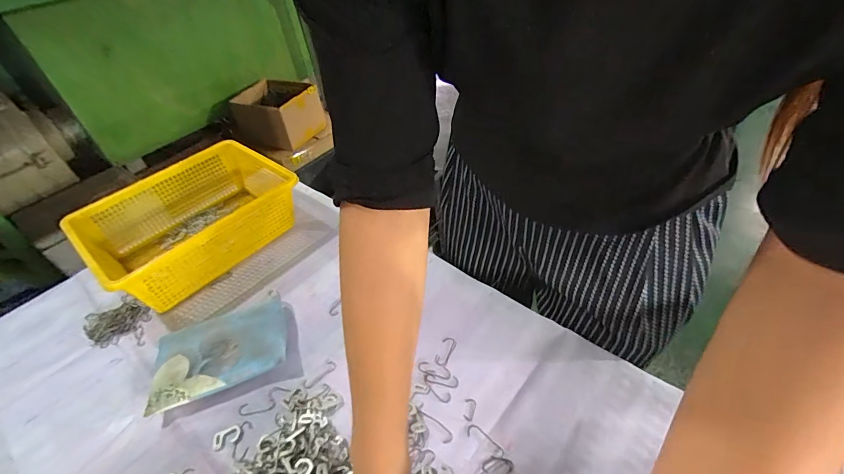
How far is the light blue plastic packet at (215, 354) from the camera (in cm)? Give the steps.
Edges: (143, 415), (279, 295)
Actual span ≈ 24.0 cm
Span in the image = √((279 − 143)² + (415 − 295)²) = 181 px
Focal length ≈ 400 px
Distance from the camera = focal length × actual span / span in the image = 400 × 24.0 / 181 = 53.0 cm
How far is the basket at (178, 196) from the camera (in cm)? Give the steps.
Edges: (94, 275), (295, 175)
Actual span ≈ 38.5 cm
Span in the image = √((295 − 94)² + (275 − 175)²) = 225 px
Distance from the camera = focal length × actual span / span in the image = 400 × 38.5 / 225 = 68.4 cm
